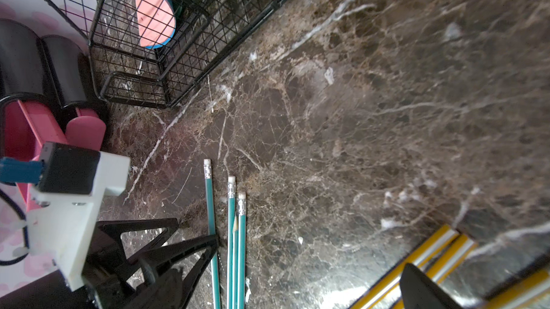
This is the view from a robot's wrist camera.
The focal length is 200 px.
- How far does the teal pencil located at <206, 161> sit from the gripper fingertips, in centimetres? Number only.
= 16.5
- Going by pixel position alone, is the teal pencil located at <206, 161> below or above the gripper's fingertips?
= above
